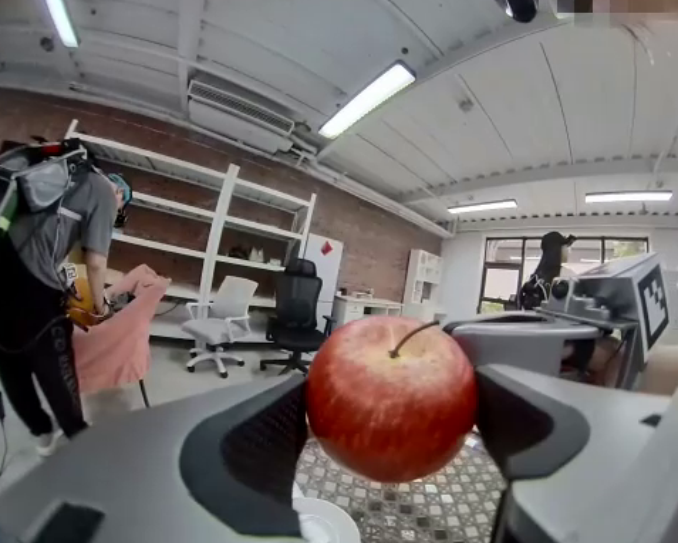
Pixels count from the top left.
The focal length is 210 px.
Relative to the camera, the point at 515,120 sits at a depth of 1.264 meters.
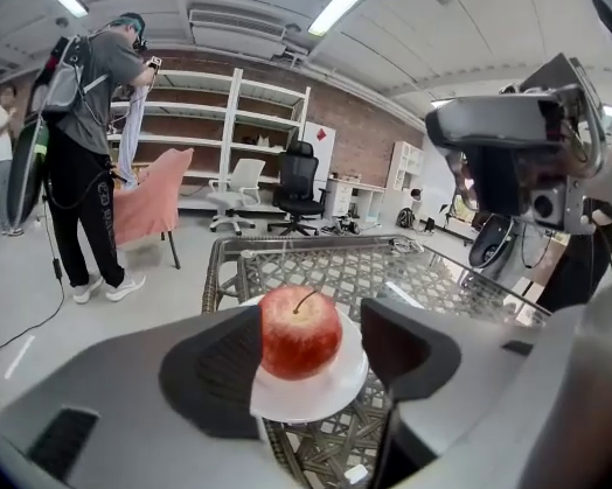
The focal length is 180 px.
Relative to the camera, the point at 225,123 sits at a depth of 1.563 meters.
